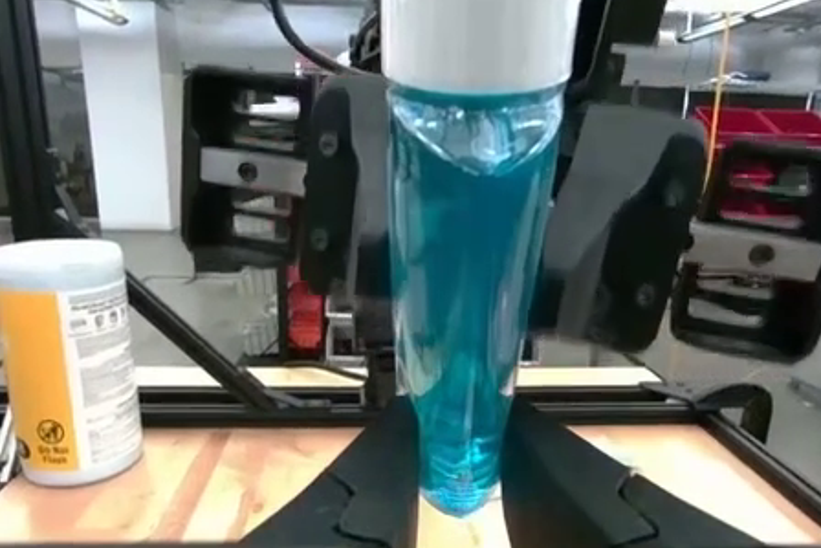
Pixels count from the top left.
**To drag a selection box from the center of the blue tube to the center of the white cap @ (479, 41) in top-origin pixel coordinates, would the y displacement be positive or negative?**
negative

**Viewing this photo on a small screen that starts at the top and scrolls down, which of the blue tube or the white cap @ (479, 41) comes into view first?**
the white cap

